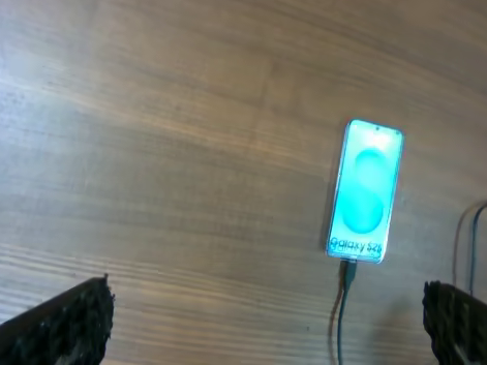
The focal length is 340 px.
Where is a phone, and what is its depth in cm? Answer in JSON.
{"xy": [367, 177], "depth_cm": 36.4}
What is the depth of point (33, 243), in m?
0.280
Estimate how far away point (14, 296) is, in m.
0.277
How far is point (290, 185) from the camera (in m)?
0.346
